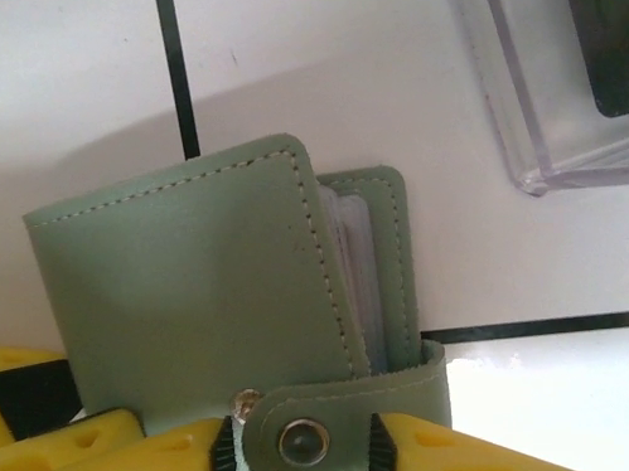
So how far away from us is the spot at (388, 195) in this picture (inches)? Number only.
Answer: 4.3
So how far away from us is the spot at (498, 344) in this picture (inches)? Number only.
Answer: 4.7
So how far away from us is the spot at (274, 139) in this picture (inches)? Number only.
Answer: 3.6
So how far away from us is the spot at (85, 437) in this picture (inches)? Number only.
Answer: 3.8
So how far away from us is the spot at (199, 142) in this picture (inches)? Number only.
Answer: 4.5
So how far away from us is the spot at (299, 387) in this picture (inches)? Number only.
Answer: 3.8
